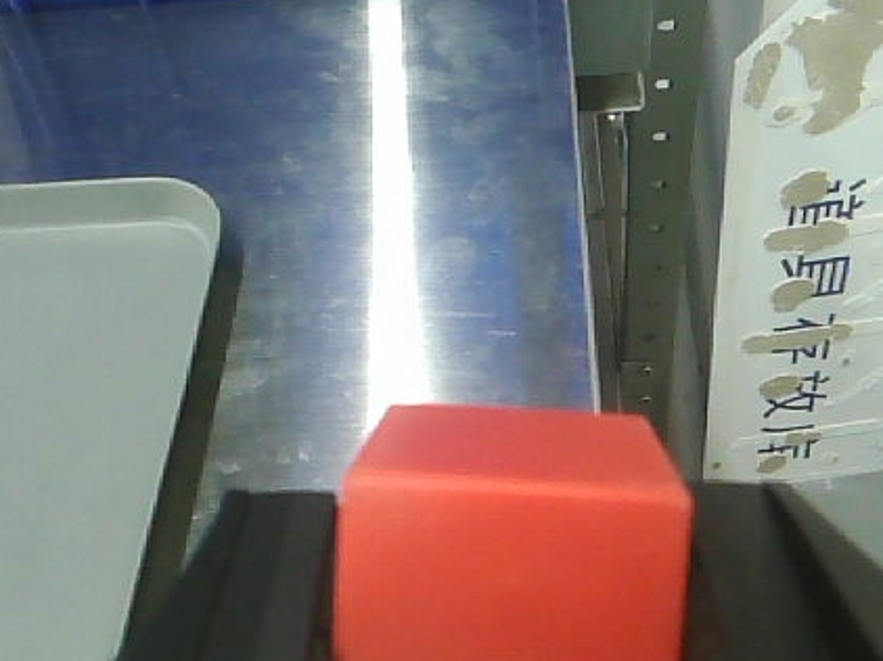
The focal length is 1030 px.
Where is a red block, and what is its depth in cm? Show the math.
Pixel: (515, 540)
Opposite edges: (335, 604), (680, 619)
Size in the image = √((680 − 335)² + (619 − 604)²) = 345 px
Actual size ≈ 3.1 cm
Depth = focal length × actual size / size in the image = 1030 × 3.1 / 345 = 9.3 cm
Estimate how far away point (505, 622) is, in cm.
9.4
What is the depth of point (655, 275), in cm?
86.9
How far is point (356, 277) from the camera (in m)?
0.389
